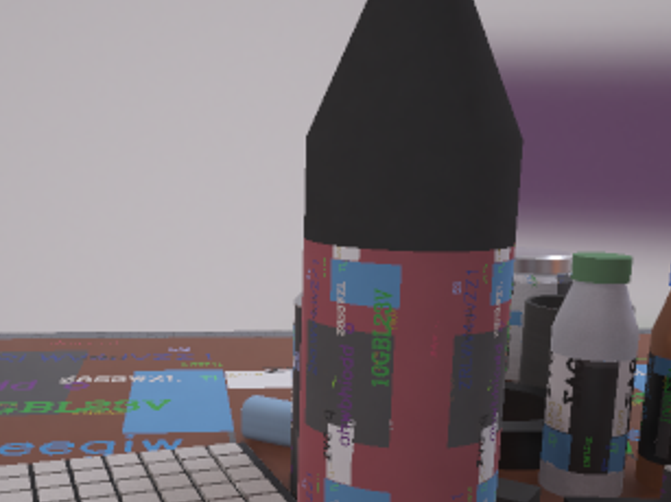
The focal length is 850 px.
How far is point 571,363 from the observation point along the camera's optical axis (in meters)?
0.451

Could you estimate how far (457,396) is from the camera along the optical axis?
0.939ft

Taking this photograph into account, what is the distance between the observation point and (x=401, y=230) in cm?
27.6

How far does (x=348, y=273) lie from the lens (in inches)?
11.20

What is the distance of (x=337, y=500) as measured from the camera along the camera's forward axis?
29.4cm

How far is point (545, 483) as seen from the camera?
18.43 inches

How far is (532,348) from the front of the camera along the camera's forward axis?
604 mm

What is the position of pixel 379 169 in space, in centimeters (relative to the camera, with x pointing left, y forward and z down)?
(-1.4, 27.6, -2.6)

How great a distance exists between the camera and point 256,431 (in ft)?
1.709

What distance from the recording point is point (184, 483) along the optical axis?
1.354ft
